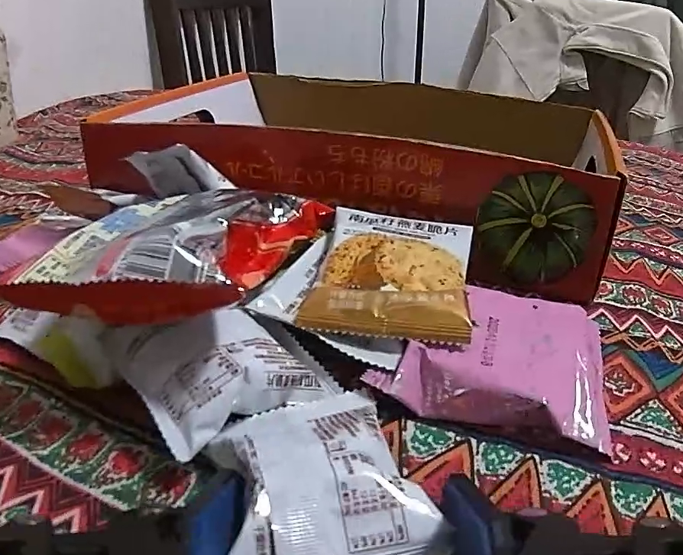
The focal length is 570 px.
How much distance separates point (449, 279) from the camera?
8.67 inches

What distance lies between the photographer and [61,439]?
0.181 meters

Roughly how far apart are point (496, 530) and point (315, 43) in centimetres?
163.6

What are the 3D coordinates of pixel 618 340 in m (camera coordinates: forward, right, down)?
(0.249, 0.133, 0.027)

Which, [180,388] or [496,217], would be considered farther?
[496,217]

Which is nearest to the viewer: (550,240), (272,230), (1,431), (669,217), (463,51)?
(1,431)

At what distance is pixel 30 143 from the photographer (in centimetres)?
59.4

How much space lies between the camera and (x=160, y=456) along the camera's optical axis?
0.177 m

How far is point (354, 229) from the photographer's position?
0.809 ft

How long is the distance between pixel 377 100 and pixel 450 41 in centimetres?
153.3

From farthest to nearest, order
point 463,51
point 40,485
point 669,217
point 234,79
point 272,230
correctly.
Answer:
point 463,51 → point 234,79 → point 669,217 → point 272,230 → point 40,485

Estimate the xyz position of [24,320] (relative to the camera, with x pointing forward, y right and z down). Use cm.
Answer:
(24.4, -15.3, 1.7)

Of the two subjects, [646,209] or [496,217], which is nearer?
[496,217]

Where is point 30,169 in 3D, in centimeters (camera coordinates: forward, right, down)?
(51.1, -31.3, -11.8)

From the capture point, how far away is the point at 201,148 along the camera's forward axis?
0.315m

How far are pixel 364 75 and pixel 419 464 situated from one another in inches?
71.20

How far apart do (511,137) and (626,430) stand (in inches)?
13.00

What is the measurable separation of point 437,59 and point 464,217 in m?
1.770

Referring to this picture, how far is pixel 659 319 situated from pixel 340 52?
159.2 centimetres

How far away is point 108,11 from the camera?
88.7cm

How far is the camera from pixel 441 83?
190.0cm

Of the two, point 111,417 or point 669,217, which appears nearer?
point 111,417

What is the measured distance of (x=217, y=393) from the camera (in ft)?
0.523
